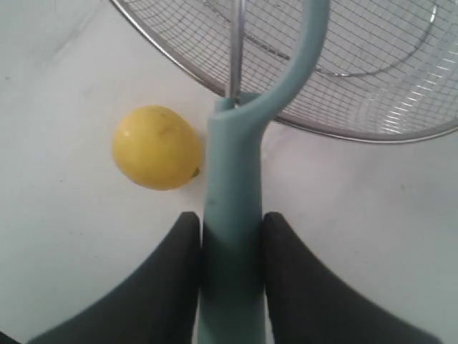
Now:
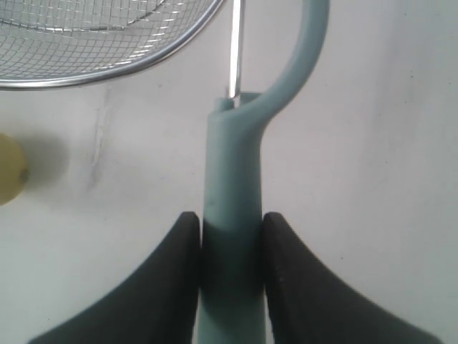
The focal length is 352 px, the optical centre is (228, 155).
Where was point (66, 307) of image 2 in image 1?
hidden
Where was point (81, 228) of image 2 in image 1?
hidden
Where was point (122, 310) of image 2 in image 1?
on the gripper
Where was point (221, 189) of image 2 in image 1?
moved
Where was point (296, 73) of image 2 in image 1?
moved
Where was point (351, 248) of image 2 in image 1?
out of view
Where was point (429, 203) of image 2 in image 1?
out of view
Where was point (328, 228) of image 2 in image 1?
[436, 320]
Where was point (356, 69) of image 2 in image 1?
out of view
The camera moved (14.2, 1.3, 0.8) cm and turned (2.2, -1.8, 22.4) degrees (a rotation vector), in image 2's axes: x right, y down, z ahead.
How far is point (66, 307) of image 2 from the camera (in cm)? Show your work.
Same point in image 1: hidden, so can't triangulate
Depth ≈ 28.5 cm
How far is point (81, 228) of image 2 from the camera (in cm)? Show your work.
Same point in image 1: hidden, so can't triangulate
Depth ≈ 27.8 cm
